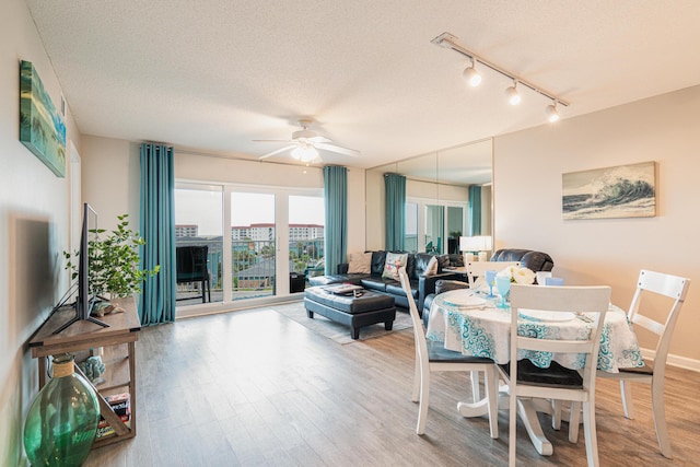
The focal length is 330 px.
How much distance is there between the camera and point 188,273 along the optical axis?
5.07m

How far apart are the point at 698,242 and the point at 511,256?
61.3 inches

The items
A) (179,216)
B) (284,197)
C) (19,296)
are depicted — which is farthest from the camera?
(284,197)

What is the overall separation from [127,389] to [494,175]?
469 cm

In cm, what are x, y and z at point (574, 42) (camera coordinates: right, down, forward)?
(153, -130, 223)

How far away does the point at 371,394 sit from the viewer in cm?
254

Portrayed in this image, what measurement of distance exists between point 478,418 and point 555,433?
1.45 feet

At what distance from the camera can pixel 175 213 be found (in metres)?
4.91

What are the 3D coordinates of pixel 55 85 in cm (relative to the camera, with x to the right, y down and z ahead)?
(-238, -119, 264)

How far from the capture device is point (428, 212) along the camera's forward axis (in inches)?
233

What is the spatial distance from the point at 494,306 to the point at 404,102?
218cm

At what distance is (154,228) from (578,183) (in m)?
5.39

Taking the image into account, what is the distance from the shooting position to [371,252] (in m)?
6.52

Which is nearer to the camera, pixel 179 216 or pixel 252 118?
pixel 252 118

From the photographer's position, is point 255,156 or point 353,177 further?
point 353,177

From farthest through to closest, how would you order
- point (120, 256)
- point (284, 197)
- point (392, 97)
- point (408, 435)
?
point (284, 197) > point (392, 97) > point (120, 256) > point (408, 435)

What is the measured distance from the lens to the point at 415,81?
2805 mm

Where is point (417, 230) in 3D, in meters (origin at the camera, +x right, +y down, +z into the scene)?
(1.28, -0.06, 6.22)

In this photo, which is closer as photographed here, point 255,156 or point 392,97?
point 392,97

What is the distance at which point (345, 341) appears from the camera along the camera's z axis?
3.73 m

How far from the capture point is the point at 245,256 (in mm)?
5621

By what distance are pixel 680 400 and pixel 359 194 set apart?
532 centimetres

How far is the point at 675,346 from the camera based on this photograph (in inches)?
122
